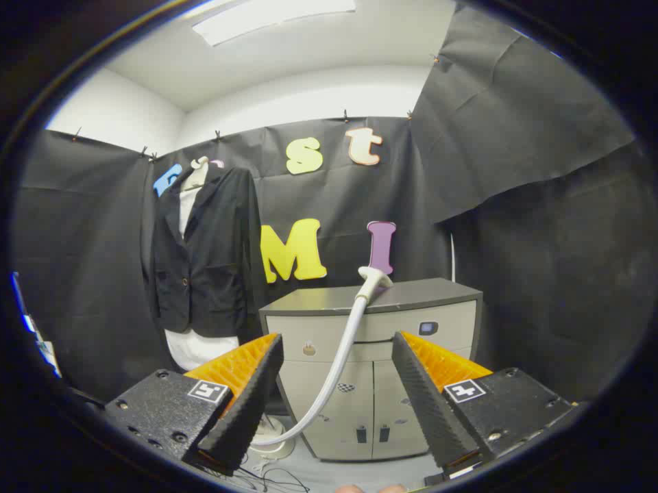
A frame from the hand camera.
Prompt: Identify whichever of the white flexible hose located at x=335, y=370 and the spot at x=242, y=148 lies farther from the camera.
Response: The spot at x=242, y=148

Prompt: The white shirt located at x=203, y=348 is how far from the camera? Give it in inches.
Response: 20.6 inches

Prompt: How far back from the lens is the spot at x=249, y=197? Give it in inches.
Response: 26.2 inches

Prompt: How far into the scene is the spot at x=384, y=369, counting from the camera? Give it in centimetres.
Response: 45.2 centimetres

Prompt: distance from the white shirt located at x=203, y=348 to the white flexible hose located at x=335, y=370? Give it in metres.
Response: 0.436 metres

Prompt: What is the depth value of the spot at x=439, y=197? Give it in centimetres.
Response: 83.5 centimetres

